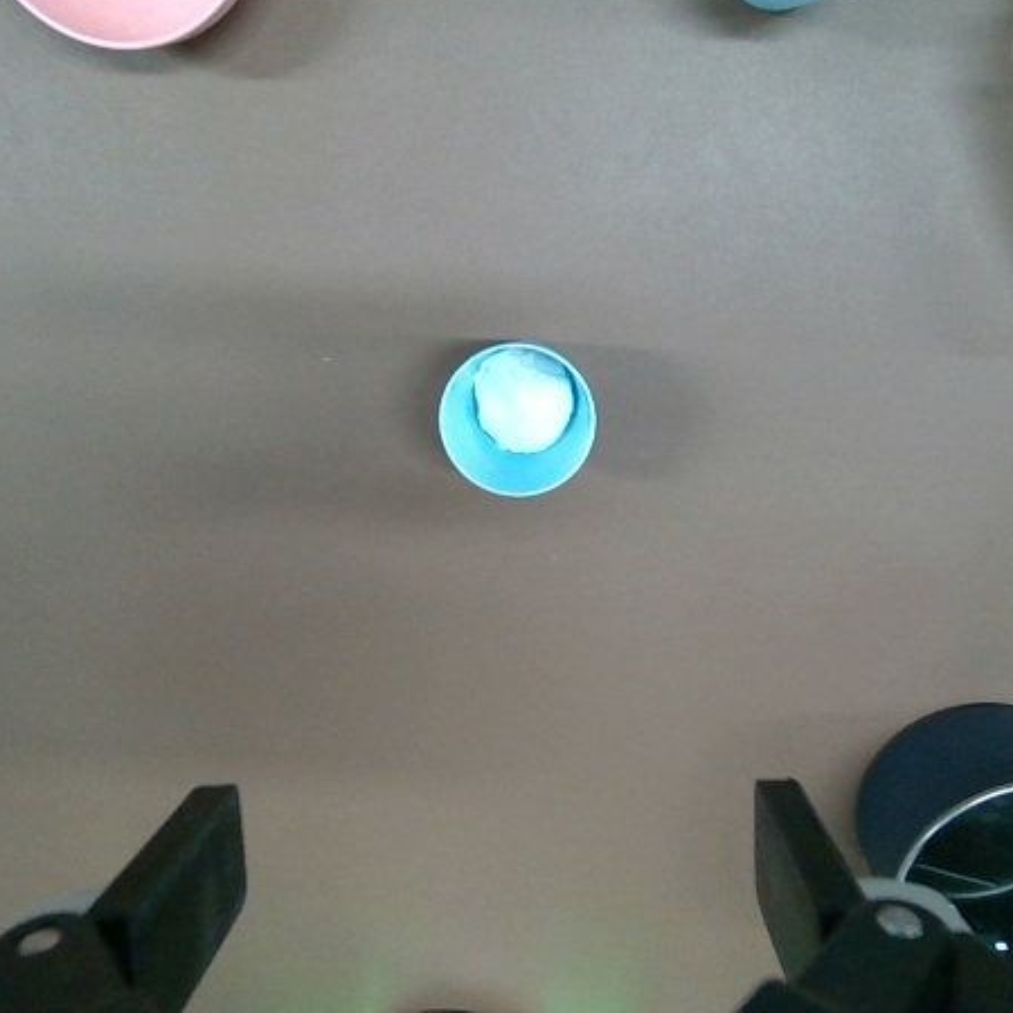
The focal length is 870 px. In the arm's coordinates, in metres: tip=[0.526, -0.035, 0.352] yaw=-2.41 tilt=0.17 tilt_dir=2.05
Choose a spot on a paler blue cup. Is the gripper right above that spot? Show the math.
Paler blue cup: pixel (518, 419)
Going straight down, the gripper lands at: (559, 410)
Error right in the picture ≈ -0.023 m
Error up in the picture ≈ -0.005 m
Picture right, in the arm's axes = (cos(yaw), sin(yaw)) = (cos(-2.41), sin(-2.41)) = (-0.744, -0.668)
Picture up, in the arm's axes = (-sin(yaw), cos(yaw)) = (0.668, -0.744)
Move = error right × picture right + error up × picture up = -0.023 × (-0.744, -0.668) + (-0.005) × (0.668, -0.744) = (0.014, 0.019) m
New position = tip + move = (0.526, -0.035) + (0.014, 0.019) = (0.540, -0.016) m
Length of the move = √(0.014² + 0.019²) = 0.024 m
Lined up (within 0.02 m)? 0.024 ≥ 0.02, so no
